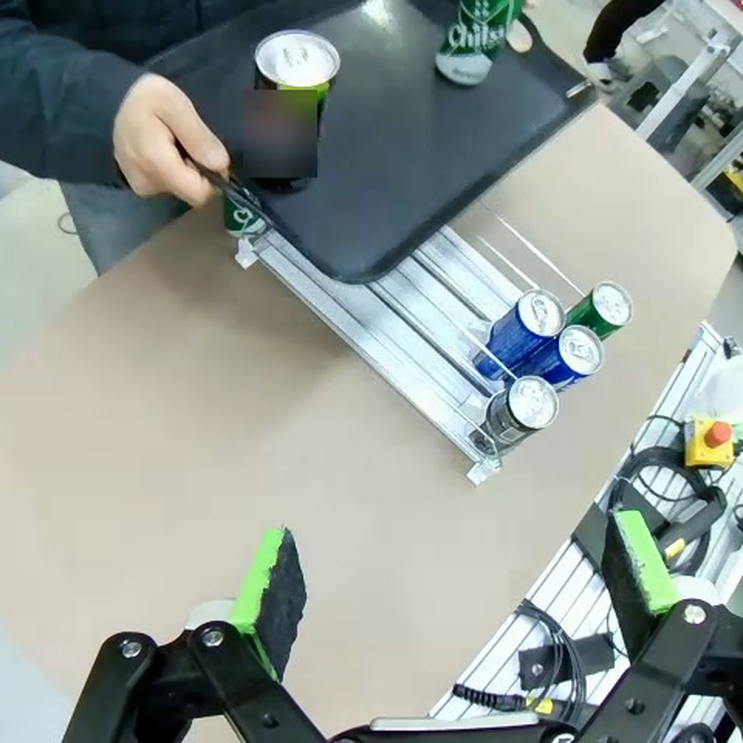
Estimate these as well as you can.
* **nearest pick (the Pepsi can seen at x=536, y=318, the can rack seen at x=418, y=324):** the Pepsi can
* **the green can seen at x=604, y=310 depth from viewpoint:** 0.56 m
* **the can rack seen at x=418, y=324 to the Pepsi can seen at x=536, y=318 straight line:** 0.16 m
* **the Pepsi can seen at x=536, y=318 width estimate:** 0.05 m
